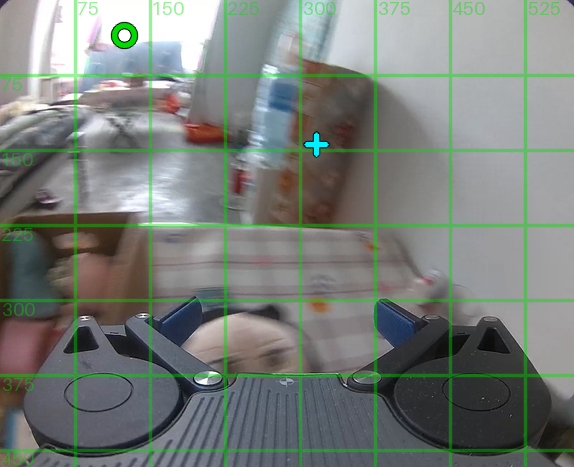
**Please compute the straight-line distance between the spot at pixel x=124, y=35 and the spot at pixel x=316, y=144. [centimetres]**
350.1

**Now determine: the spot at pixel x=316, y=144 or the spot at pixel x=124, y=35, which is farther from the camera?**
spot at pixel x=124, y=35

